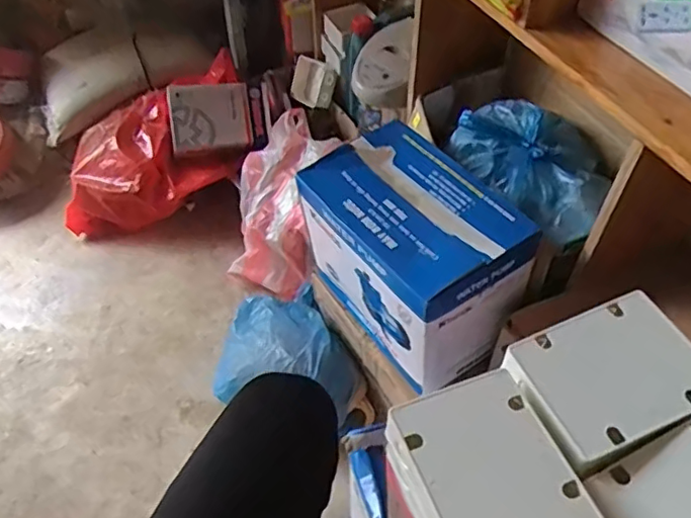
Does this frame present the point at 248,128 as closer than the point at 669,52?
No

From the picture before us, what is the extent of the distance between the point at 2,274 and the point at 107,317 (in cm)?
40.0

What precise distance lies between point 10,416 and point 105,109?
87.1 cm

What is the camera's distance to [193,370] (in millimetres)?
1269

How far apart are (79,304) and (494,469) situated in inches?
48.49

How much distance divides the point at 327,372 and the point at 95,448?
0.517 meters

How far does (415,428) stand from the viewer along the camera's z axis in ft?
1.474

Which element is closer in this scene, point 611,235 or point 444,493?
point 444,493

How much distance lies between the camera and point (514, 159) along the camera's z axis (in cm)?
91.8

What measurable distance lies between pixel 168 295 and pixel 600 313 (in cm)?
106.1

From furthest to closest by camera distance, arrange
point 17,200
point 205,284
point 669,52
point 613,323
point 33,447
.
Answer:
1. point 17,200
2. point 205,284
3. point 33,447
4. point 669,52
5. point 613,323

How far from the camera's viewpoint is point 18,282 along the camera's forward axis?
1511mm

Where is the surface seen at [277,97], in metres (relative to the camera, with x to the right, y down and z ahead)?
(-0.186, -0.440, 1.605)

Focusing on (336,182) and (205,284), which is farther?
(205,284)

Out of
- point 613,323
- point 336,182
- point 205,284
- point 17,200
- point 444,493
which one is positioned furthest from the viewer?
point 17,200

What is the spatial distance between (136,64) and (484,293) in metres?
1.422

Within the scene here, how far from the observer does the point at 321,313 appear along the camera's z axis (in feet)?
3.833

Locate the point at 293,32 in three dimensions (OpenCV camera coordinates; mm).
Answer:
(-137, -596, 1553)

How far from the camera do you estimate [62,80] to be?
1635mm

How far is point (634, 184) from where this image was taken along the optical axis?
0.712 meters

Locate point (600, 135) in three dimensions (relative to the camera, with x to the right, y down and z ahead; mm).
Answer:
(445, -217, 1053)

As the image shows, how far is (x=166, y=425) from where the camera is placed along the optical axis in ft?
3.810

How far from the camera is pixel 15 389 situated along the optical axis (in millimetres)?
1276
